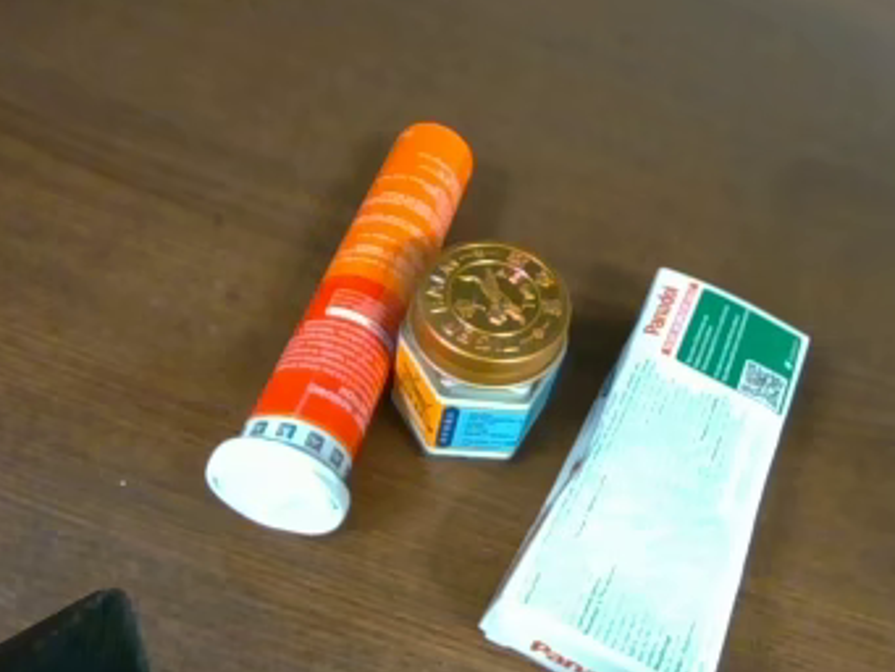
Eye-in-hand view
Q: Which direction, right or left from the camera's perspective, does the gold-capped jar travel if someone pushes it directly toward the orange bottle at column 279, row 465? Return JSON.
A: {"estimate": "left"}
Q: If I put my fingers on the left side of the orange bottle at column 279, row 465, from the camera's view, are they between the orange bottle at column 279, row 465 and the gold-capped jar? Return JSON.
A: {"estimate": "no"}
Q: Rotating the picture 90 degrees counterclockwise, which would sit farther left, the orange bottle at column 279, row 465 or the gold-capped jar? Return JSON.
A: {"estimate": "the gold-capped jar"}
